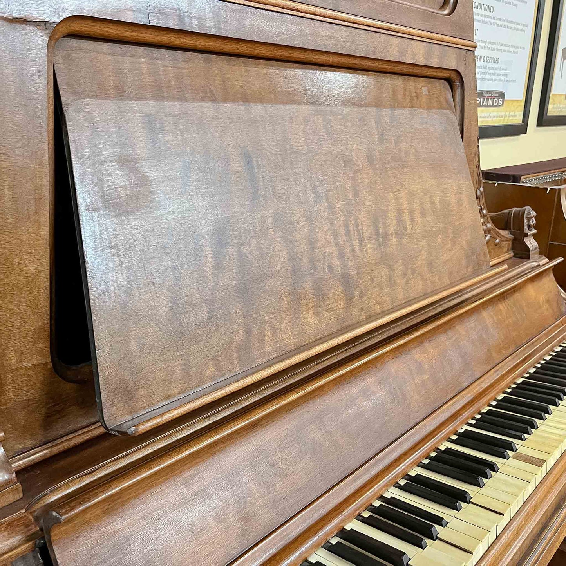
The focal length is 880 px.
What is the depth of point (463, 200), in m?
1.36
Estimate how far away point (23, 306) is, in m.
0.86
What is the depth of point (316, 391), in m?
1.08
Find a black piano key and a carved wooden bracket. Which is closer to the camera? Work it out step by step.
Black piano key: at (404, 520), depth ≈ 102.5 cm
Carved wooden bracket: at (519, 230), depth ≈ 163.6 cm
Depths: 102.5 < 163.6
Answer: black piano key
